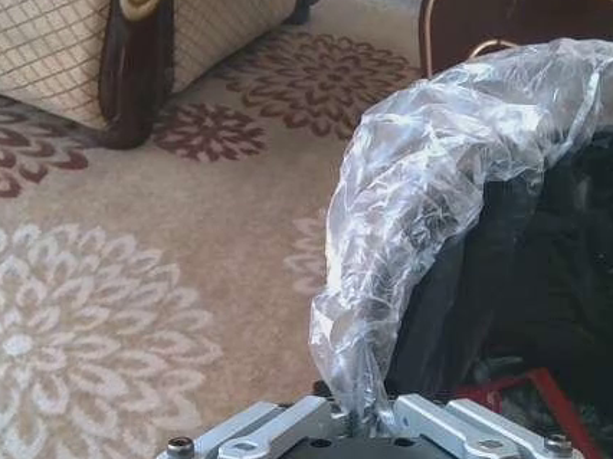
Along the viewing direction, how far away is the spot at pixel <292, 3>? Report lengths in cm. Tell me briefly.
The spot at pixel <292, 3> sits 152.3 cm from the camera.
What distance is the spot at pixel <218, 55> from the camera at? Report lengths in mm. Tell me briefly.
From the viewpoint of this photo, the spot at pixel <218, 55> is 1221 mm away.
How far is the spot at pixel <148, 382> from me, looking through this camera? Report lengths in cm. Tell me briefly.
The spot at pixel <148, 382> has a depth from the camera of 64.7 cm.
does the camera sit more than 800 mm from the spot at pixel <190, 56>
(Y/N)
Y
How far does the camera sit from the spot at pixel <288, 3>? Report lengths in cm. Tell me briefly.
Along the camera's viewing axis, the spot at pixel <288, 3> is 148.9 cm out.
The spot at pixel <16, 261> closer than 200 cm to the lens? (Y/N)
Y
